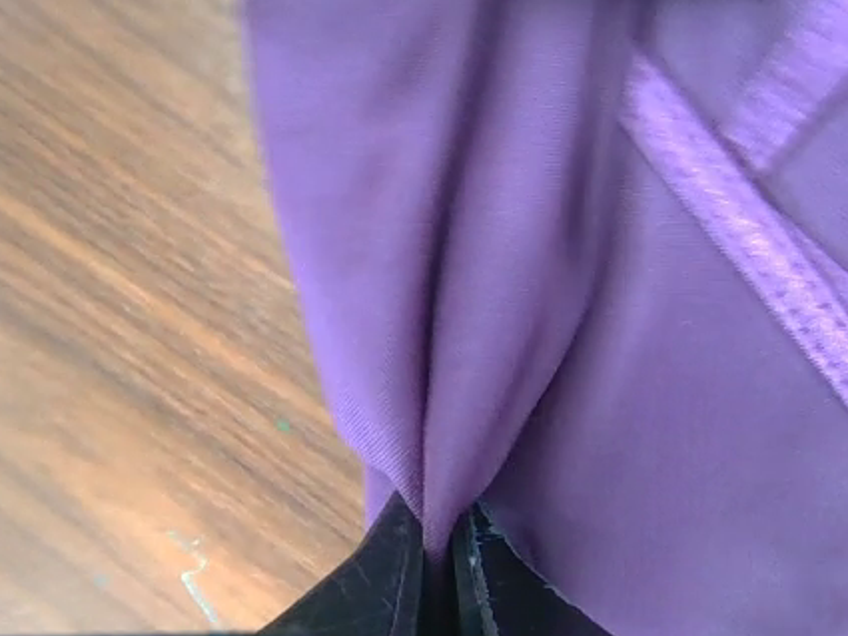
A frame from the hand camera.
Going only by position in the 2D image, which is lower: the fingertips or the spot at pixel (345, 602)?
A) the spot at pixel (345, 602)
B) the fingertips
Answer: A) the spot at pixel (345, 602)
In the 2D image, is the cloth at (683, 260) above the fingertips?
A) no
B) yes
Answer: B) yes
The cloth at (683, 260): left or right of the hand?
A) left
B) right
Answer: B) right
